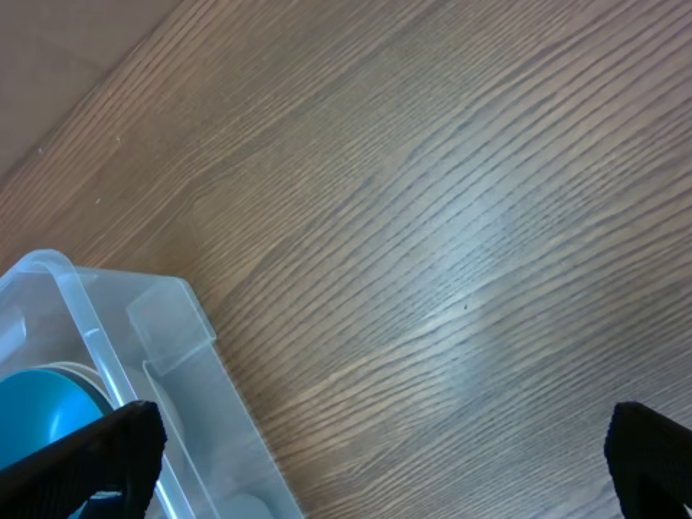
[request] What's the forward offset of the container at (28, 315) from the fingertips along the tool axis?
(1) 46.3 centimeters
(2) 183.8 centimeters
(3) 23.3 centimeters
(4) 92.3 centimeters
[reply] (3)
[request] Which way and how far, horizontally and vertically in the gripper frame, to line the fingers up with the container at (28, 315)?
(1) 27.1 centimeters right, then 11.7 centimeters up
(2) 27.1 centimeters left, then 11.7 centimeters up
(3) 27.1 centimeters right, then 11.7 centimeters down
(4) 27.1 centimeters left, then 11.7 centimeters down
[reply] (4)
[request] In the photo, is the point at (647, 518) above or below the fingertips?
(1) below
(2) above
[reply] (1)
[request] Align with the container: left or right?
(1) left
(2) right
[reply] (1)
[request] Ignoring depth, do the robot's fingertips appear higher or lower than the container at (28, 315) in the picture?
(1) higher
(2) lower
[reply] (2)
